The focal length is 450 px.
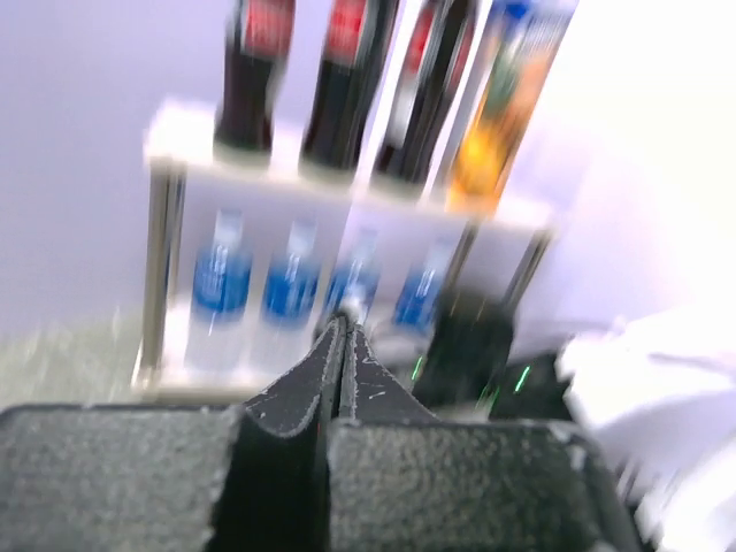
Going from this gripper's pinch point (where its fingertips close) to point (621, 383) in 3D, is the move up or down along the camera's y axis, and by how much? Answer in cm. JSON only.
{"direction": "down", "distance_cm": 6.8}

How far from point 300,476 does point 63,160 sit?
0.676 metres

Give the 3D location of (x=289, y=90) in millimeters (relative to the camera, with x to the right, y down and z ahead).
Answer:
(-130, -318, 756)

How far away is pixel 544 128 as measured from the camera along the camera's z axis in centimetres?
72.6

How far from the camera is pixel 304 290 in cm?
53.6

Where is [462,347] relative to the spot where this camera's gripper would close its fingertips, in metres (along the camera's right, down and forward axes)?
(0.089, 0.042, 0.238)

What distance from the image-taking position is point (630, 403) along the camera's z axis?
36.8 centimetres

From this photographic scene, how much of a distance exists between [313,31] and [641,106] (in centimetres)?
51.0

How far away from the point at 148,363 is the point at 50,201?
26.3 centimetres

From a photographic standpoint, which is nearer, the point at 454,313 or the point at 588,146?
the point at 454,313

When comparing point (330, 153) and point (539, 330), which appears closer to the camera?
point (330, 153)

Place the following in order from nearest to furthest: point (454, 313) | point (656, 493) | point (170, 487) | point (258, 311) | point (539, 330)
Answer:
point (170, 487), point (454, 313), point (656, 493), point (258, 311), point (539, 330)

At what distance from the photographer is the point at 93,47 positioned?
54.3 centimetres

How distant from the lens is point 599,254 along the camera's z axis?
2.315 ft

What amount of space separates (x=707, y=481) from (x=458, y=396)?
240 mm

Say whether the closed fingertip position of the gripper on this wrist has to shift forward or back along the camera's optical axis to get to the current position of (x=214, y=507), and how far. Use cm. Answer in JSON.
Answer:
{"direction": "back", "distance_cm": 11.6}

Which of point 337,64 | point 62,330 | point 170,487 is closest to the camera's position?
point 170,487

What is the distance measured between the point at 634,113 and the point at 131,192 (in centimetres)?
73.3

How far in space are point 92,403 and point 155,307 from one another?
182 mm

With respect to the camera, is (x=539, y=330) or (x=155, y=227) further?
(x=539, y=330)

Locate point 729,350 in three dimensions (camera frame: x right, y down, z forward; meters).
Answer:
(0.275, 0.054, 0.337)

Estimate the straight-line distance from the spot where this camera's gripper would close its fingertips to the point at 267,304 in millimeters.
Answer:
415

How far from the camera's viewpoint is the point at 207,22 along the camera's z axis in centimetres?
62.0

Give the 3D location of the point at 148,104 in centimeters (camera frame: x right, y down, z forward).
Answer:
(-30.1, -24.2, 61.7)

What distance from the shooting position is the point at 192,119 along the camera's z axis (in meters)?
0.519

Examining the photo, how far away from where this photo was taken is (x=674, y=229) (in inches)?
24.87

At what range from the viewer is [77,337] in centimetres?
65.3
